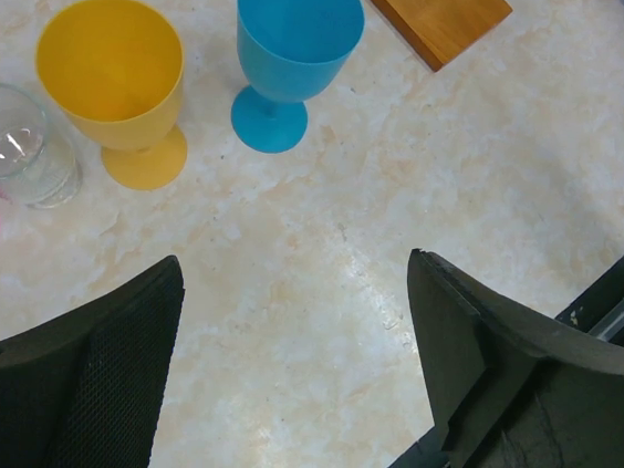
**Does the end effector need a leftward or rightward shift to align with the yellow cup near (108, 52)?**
left

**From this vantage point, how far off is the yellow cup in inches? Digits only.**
12.7

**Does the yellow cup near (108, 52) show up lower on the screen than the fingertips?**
no

